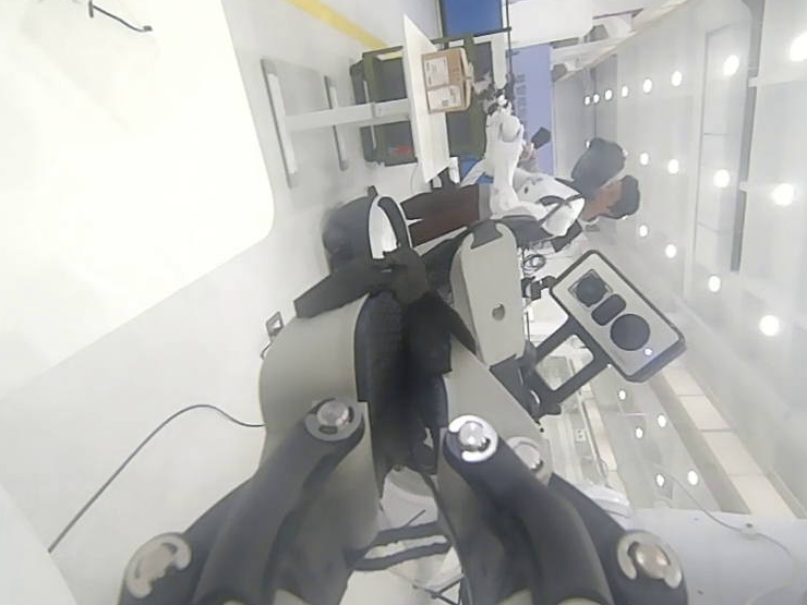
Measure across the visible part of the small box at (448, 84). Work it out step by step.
Physical size ≈ 23.2 cm
Edge pixels: (445, 49), (451, 110)
Apparent size = √((451 − 445)² + (110 − 49)²) = 61 px
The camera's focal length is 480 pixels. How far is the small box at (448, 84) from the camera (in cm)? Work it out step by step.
Distance from the camera = focal length × physical size ÷ apparent size = 480 × 23.2 ÷ 61 = 182.6 cm
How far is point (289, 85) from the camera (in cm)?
215.8
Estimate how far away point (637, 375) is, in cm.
23.0
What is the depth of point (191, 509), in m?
1.386
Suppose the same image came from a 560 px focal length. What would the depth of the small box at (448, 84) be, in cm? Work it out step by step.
Distance from the camera = focal length × physical size ÷ apparent size = 560 × 23.2 ÷ 61 = 213.0 cm
